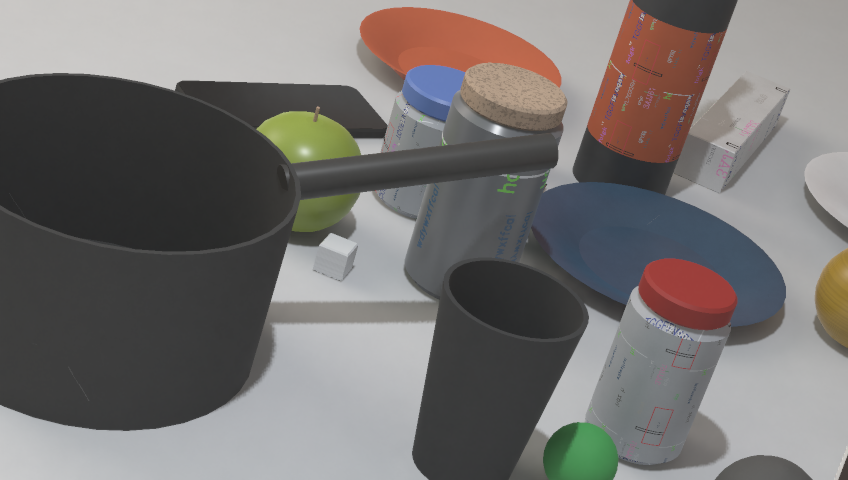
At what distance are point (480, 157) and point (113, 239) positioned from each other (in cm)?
24.0

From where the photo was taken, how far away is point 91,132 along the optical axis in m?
1.061

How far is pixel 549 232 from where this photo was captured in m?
1.250

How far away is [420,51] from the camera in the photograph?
4.928 ft

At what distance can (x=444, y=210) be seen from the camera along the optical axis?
1125 mm

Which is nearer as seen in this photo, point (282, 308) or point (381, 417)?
point (381, 417)

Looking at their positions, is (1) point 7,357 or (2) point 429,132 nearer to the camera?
(1) point 7,357

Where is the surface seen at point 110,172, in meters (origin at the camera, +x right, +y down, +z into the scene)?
(-0.193, -0.042, 1.077)

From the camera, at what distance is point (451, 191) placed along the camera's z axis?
3.665ft

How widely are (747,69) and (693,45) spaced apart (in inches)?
16.28

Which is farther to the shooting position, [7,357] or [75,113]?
[75,113]

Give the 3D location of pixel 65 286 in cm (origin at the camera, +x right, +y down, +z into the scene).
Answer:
(-18.3, 2.4, 89.3)

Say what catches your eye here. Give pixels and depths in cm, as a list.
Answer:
- jar (662, 360): 100.7 cm

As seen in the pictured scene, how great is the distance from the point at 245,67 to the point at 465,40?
232 millimetres

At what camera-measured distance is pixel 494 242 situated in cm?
112.6

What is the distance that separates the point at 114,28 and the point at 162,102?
35.5 cm

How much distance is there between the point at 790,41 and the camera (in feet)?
5.881

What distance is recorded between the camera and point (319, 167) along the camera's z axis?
101.3cm
